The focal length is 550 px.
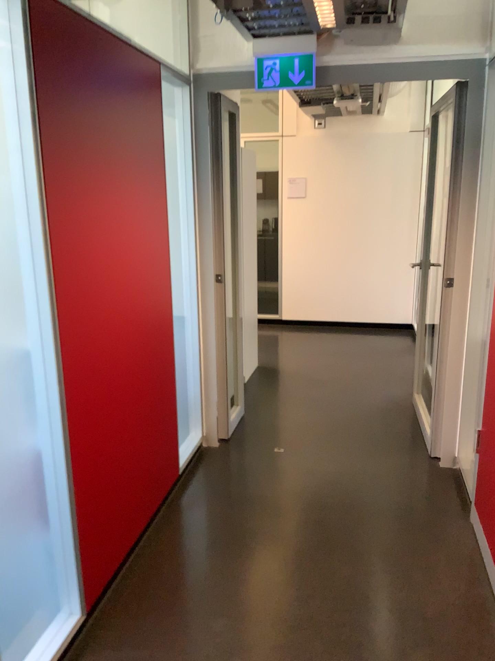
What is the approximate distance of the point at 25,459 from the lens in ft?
5.98

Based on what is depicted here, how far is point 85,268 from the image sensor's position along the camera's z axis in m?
1.93

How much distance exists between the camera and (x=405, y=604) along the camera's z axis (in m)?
2.15

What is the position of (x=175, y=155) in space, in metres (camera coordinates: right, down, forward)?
(-0.39, -0.93, 3.06)

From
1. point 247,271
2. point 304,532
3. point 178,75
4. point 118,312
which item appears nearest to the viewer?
point 118,312

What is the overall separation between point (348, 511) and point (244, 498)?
537 millimetres

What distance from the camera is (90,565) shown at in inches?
80.6

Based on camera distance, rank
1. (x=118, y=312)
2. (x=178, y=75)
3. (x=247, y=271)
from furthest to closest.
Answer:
1. (x=247, y=271)
2. (x=178, y=75)
3. (x=118, y=312)

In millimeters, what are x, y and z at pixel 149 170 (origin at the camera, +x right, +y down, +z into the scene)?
(-438, -690, 2496)

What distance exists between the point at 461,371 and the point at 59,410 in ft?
7.16

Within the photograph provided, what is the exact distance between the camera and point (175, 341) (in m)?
3.34

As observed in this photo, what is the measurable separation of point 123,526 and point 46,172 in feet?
4.81

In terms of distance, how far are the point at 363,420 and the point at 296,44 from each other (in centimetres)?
242

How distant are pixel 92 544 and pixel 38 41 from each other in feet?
5.60

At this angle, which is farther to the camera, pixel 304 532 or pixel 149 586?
pixel 304 532

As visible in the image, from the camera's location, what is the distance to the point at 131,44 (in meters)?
2.52

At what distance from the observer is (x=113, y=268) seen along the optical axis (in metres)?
2.18

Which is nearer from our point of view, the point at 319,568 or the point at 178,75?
the point at 319,568

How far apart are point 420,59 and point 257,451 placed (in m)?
2.36

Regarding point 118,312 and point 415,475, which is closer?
point 118,312

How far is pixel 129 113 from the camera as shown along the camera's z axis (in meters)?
2.26

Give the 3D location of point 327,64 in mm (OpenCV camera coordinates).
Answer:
(416, -1328, 2838)

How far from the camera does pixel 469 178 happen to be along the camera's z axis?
2.81 metres
